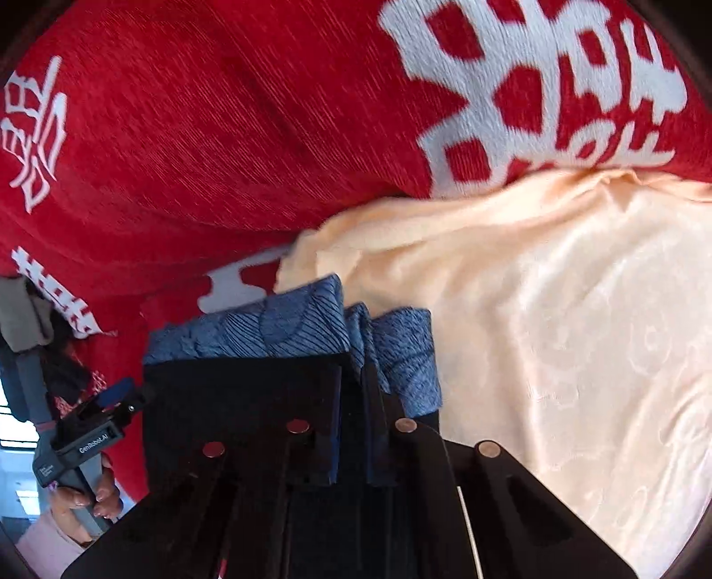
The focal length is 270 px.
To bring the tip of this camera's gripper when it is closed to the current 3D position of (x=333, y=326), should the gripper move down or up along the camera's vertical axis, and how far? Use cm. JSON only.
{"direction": "up", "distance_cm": 2.5}

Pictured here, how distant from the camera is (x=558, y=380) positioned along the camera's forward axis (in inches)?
4.71

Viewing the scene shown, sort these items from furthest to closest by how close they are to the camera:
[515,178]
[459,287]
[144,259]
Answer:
1. [144,259]
2. [459,287]
3. [515,178]

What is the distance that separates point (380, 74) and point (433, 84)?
0.021 meters

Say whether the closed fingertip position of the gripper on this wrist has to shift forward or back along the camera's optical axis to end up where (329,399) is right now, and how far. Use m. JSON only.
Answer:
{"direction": "back", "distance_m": 0.036}

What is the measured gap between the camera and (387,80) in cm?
8.0

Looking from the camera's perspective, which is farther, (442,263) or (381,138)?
(442,263)

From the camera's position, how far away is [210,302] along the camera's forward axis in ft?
0.881

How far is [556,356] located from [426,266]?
10.0cm

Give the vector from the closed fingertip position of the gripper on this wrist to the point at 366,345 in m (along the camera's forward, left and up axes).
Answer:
(0.006, -0.007, 0.015)

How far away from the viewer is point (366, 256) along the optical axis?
0.184 m

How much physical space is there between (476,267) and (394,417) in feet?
0.355

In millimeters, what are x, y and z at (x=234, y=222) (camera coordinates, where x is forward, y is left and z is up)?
(167, 77, 54)

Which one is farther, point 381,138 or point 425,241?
point 425,241

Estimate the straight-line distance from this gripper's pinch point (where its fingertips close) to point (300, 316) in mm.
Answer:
39

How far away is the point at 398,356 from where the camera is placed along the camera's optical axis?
0.454 ft

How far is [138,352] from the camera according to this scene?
15.14 inches

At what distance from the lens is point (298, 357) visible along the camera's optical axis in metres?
0.135

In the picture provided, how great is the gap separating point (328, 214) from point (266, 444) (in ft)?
0.480

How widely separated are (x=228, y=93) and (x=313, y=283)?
0.104m

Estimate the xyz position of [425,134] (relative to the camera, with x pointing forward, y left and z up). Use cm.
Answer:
(10.1, -3.4, 7.4)

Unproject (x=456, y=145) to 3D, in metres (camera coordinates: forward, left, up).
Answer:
(0.103, -0.049, 0.071)

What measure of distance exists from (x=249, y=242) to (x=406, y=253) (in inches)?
4.66

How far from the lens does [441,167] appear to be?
11.8 cm

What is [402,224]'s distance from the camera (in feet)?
0.494

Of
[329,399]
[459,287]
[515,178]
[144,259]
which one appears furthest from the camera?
[144,259]

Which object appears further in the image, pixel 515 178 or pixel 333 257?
pixel 333 257
